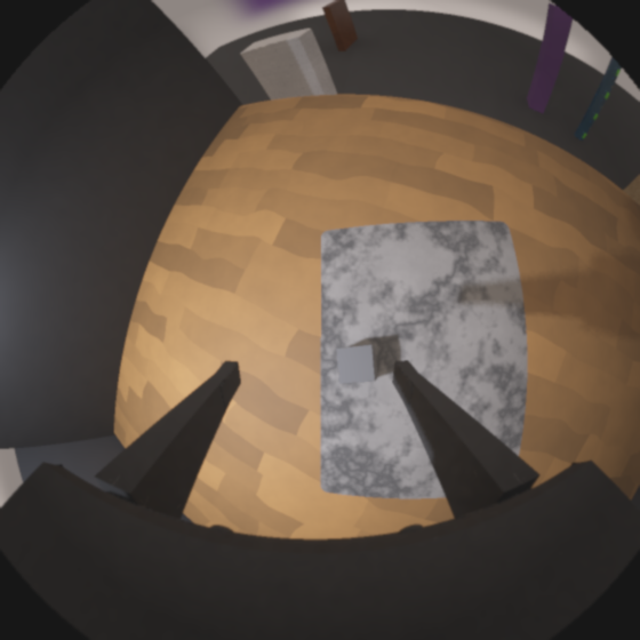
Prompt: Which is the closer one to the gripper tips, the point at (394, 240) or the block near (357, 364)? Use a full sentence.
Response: Weighing the point at (394, 240) against the block near (357, 364), the one closer to the hand is the block near (357, 364).

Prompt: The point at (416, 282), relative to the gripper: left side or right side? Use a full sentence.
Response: The lateral correction needed for the point at (416, 282) is to the right.

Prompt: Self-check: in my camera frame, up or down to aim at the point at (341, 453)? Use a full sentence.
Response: Judging by the wrist camera, the tool tip reaches alignment with the point at (341, 453) by moving down.

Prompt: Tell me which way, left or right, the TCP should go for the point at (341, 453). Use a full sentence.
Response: Relative to the end effector, the point at (341, 453) falls on the right.

